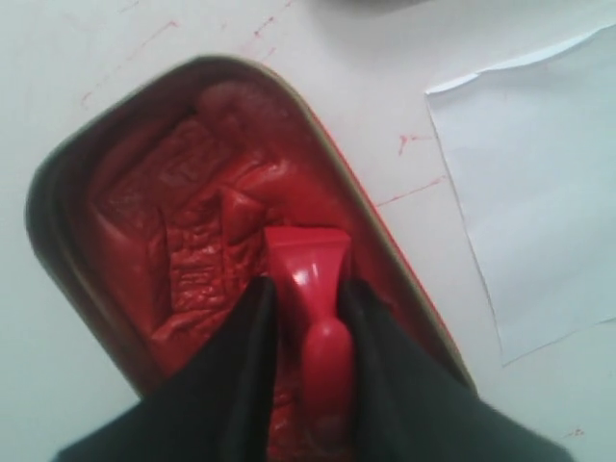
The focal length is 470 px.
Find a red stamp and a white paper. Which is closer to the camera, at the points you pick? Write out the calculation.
Red stamp: pixel (309, 257), depth ≈ 11.3 cm
White paper: pixel (540, 182), depth ≈ 18.9 cm
Depths: 11.3 < 18.9
Answer: red stamp
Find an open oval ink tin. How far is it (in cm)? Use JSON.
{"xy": [67, 242], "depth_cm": 15.7}
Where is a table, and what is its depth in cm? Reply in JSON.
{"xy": [413, 192], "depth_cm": 18.3}
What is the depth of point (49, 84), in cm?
16.1
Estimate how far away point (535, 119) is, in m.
0.185
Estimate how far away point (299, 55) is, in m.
0.171
